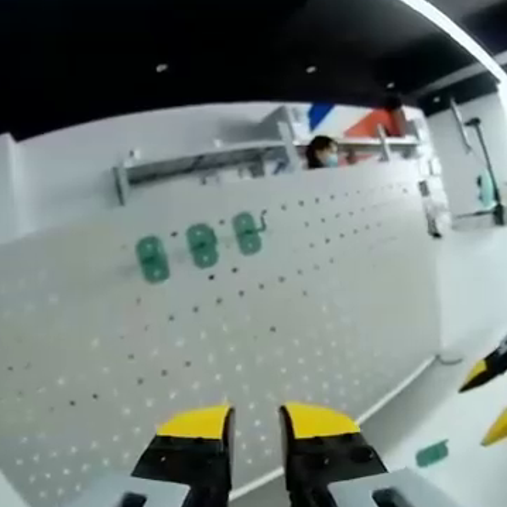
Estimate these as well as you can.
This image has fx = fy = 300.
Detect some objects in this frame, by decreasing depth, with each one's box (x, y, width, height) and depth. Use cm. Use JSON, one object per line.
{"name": "metal shelf", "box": [114, 136, 307, 69], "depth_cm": 283.9}
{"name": "green plastic part", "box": [233, 212, 33, 44], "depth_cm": 31.9}
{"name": "green plastic part", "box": [186, 223, 33, 45], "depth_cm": 29.8}
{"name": "green plastic part", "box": [136, 236, 33, 48], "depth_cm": 27.7}
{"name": "green plastic part", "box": [415, 441, 34, 26], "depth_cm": 26.1}

